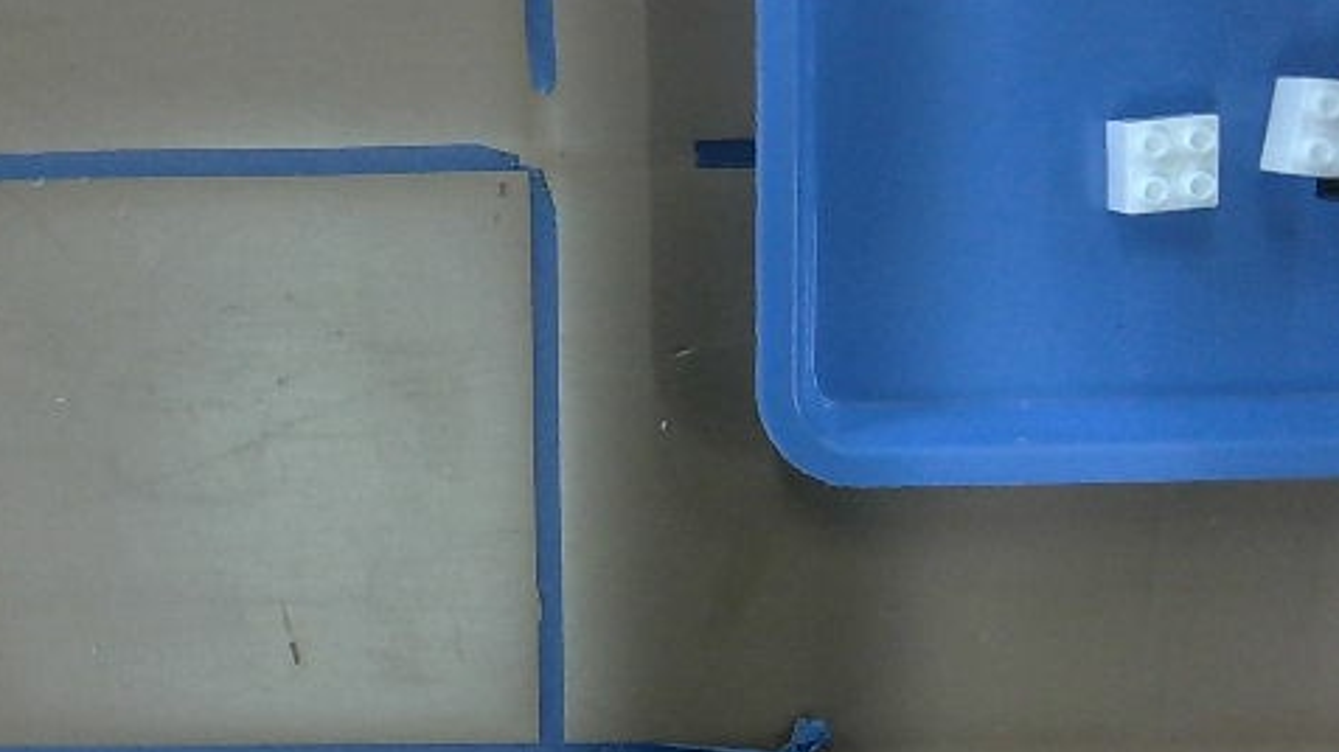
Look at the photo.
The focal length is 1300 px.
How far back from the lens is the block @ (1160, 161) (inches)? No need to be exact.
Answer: about 18 in
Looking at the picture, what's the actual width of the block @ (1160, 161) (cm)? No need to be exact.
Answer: about 4 cm
